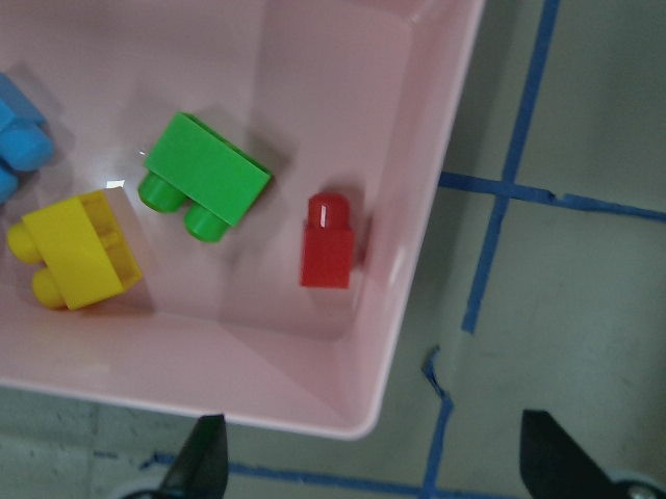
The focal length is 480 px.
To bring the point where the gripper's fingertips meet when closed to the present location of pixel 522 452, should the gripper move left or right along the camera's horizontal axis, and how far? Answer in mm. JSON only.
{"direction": "right", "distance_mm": 44}

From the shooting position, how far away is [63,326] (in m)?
0.290

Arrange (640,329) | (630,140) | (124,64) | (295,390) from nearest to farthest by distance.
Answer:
(295,390) → (124,64) → (630,140) → (640,329)

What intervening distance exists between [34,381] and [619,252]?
36.8cm

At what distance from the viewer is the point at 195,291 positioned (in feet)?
1.078

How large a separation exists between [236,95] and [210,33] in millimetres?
39

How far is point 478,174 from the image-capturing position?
325 millimetres

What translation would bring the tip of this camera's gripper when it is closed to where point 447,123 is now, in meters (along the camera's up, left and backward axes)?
(0.114, -0.039, -0.057)

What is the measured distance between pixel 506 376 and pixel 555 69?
0.709 feet

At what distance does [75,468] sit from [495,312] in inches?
12.93

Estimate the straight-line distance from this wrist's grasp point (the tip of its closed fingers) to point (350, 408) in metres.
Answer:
0.103

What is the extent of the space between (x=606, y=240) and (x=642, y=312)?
63mm

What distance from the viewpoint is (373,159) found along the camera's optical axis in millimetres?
316

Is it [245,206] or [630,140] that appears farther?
[630,140]

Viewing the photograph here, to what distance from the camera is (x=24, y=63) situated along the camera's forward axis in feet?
0.961

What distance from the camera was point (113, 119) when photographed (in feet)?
0.992

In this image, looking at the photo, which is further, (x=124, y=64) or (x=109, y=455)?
(x=109, y=455)

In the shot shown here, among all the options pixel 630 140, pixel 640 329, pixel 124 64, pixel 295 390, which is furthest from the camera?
pixel 640 329

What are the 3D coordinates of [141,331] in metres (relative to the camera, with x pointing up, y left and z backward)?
(-0.051, 0.121, -0.303)

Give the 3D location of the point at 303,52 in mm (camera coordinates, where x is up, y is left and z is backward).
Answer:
(122, 20, -300)

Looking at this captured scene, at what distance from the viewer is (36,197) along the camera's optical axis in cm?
31.0

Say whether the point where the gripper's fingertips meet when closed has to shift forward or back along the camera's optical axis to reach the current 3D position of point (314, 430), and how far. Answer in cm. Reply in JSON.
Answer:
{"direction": "forward", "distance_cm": 8.4}

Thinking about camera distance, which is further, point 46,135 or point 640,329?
point 640,329

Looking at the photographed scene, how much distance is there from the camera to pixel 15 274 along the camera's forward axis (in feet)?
1.053

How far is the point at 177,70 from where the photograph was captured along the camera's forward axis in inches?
11.74

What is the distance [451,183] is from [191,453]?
0.251 m

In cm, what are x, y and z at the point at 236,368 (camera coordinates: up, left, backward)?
(-6.9, 5.7, -28.2)
